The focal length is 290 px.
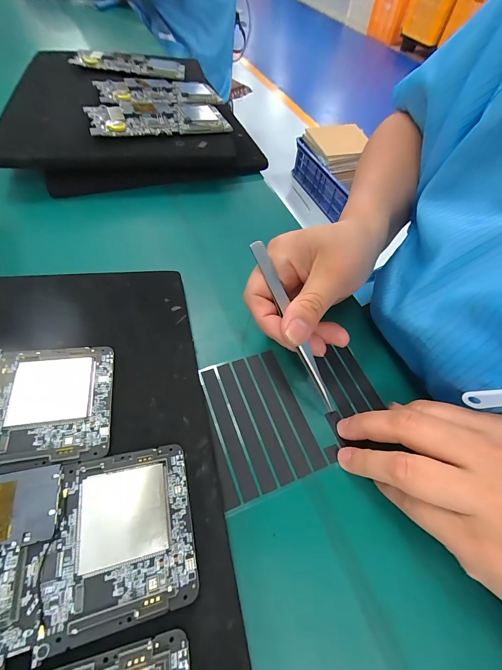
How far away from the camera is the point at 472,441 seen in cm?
13.9

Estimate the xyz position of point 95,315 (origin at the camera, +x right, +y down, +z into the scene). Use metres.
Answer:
(-0.115, -0.015, 0.212)

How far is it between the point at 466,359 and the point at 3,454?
25.3 centimetres

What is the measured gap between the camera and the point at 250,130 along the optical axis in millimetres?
2128

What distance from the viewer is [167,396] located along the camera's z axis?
191mm

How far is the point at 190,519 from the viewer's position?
0.153 metres

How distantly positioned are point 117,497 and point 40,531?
33 mm

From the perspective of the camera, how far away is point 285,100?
212.6cm

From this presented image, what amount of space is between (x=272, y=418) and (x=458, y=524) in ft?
0.366

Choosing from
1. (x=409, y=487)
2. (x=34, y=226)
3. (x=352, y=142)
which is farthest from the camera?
(x=352, y=142)

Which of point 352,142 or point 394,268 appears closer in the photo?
point 394,268

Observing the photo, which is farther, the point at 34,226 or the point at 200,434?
the point at 34,226

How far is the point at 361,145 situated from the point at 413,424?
1.818 meters

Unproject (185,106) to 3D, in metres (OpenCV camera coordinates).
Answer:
(-0.080, -0.280, 0.353)

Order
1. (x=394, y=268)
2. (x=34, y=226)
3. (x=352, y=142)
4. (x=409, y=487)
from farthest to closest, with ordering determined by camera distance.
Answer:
1. (x=352, y=142)
2. (x=34, y=226)
3. (x=394, y=268)
4. (x=409, y=487)

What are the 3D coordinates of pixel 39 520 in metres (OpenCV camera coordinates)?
(-0.099, 0.086, 0.134)

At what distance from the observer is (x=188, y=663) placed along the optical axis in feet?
0.406

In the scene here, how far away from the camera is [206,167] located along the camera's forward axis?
32.3 centimetres

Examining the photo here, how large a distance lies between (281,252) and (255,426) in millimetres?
120

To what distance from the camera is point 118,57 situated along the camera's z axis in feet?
1.338

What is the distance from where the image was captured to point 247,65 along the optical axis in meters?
1.903

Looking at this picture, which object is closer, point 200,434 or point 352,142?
point 200,434

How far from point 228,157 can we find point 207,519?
33.7 centimetres
